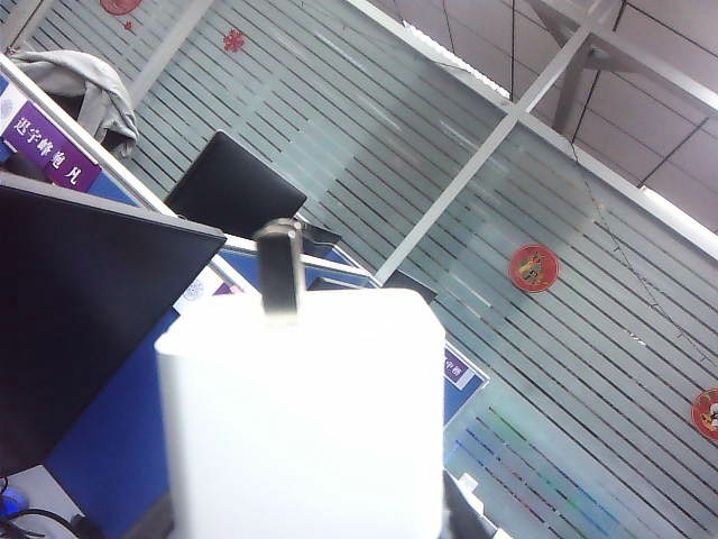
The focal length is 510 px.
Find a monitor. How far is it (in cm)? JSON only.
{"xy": [93, 268], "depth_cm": 42.0}
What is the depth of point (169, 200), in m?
1.157
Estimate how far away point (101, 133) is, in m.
1.882
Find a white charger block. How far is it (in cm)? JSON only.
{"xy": [305, 423], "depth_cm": 8.9}
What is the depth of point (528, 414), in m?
1.590
